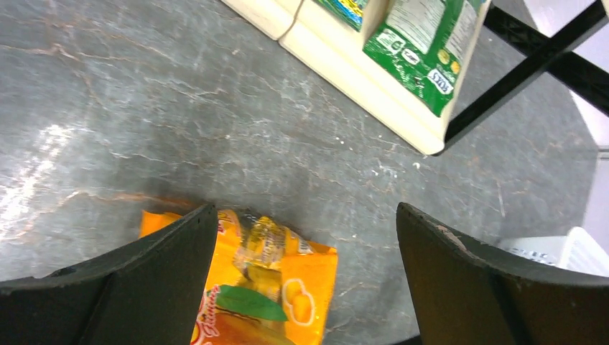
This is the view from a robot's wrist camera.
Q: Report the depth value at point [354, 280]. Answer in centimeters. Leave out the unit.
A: 34.5
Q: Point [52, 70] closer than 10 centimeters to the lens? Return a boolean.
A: False
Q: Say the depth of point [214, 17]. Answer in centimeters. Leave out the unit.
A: 25.0
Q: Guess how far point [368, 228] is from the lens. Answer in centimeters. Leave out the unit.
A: 35.3
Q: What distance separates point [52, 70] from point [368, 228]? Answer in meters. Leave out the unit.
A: 0.308
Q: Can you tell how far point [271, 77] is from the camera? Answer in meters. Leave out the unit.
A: 0.280
